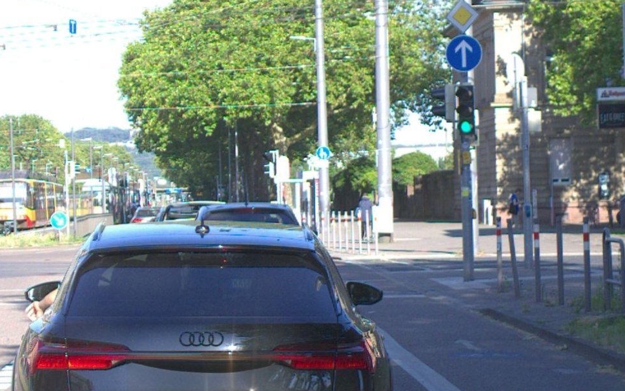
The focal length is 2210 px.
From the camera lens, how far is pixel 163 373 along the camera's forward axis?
978cm

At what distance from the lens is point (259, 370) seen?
991cm

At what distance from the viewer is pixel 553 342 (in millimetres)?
22869

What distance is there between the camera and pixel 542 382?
18131 millimetres

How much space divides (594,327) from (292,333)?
1296cm

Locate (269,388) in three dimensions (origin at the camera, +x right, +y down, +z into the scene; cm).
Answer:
(-19, 85, 979)

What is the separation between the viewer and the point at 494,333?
24.0m

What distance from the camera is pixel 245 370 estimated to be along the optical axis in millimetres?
9920

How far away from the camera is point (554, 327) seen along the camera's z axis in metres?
24.1

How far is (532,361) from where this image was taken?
66.5 ft

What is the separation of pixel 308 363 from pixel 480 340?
13462mm

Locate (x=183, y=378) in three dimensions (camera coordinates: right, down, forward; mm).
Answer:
(-576, 811, 9876)

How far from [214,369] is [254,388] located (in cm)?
23

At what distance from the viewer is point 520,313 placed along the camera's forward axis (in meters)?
26.7

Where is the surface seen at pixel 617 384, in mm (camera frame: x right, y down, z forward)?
(2459, 1515, 17972)

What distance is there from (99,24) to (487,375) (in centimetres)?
3189

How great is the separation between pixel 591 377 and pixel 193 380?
944 cm
